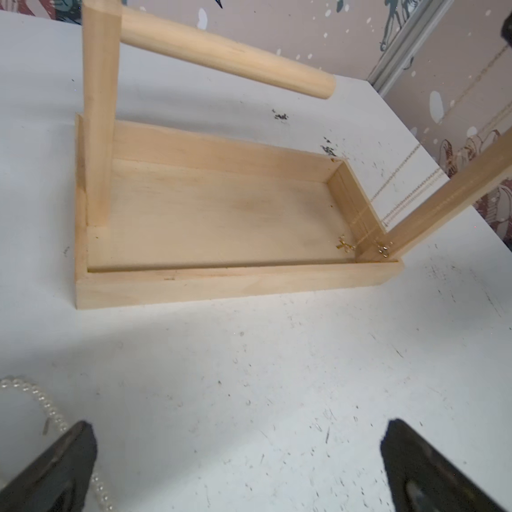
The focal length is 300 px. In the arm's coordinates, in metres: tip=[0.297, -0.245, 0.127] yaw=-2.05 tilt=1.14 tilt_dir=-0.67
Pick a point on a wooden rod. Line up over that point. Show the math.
Wooden rod: at (148, 32)
Going straight down, the gripper lands at: (165, 466)
Gap right in the image ≈ -0.058 m
Gap up in the image ≈ 0.153 m
Image right, in the arm's axes = (cos(yaw), sin(yaw)) = (cos(-2.05), sin(-2.05)) = (-0.461, -0.887)
Image up, in the arm's axes = (-sin(yaw), cos(yaw)) = (0.887, -0.461)
Move = gap right × image right + gap up × image up = -0.058 × (-0.461, -0.887) + 0.153 × (0.887, -0.461) = (0.162, -0.019) m
Goal = tip + move = (0.297, -0.245) + (0.162, -0.019) = (0.459, -0.264) m
Length of the move = √(0.162² + (-0.019)²) = 0.163 m
Lined up before the move (within 0.02 m)? 0.163 ≥ 0.02, so no
